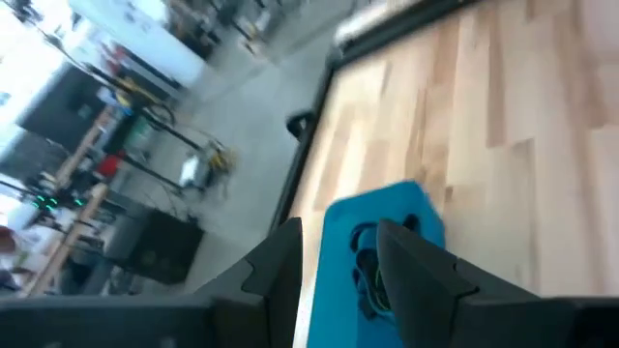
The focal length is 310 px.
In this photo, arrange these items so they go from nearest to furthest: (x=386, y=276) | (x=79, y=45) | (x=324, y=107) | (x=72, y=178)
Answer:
(x=386, y=276)
(x=324, y=107)
(x=72, y=178)
(x=79, y=45)

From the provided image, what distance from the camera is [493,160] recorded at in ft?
1.117

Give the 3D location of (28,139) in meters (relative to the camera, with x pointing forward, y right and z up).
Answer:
(3.050, -2.791, 0.370)

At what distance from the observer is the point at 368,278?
354 mm

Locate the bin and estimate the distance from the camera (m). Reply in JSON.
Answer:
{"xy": [360, 207], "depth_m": 0.374}

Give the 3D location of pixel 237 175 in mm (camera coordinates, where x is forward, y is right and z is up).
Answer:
(2880, -686, 17)

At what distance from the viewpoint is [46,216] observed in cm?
258.2

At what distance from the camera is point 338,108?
61.2 centimetres

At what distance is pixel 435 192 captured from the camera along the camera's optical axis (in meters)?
0.372

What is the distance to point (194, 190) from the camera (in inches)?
133.54

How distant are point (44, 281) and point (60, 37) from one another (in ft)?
11.610

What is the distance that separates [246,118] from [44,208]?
1.952m

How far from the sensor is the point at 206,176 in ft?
10.995

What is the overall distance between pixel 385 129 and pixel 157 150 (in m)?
5.185

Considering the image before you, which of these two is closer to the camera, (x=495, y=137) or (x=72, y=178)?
(x=495, y=137)

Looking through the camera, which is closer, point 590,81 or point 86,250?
point 590,81

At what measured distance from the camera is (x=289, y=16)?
165.03 inches

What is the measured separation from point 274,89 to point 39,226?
238.3 centimetres
